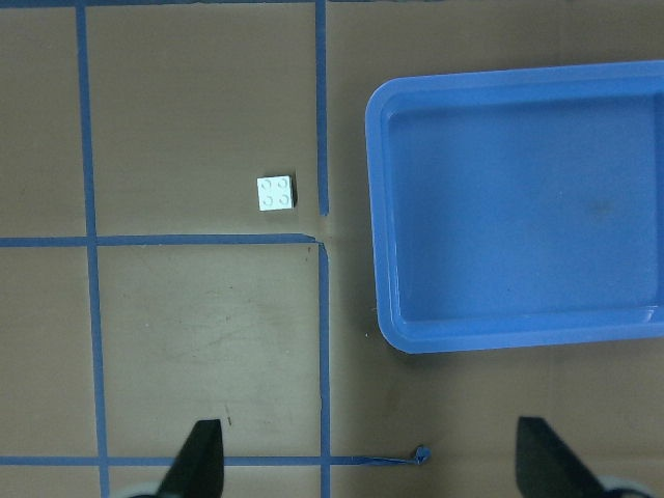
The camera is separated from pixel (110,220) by 49.7 centimeters.
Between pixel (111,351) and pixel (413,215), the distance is 34.8 centimeters.
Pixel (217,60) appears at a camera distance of 48.3 centimeters.
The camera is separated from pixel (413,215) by 49.2 centimeters.
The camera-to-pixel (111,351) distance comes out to 51.0 centimeters.
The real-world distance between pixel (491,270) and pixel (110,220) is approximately 39.7 centimeters.
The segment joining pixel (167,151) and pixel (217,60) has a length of 10.5 centimeters.
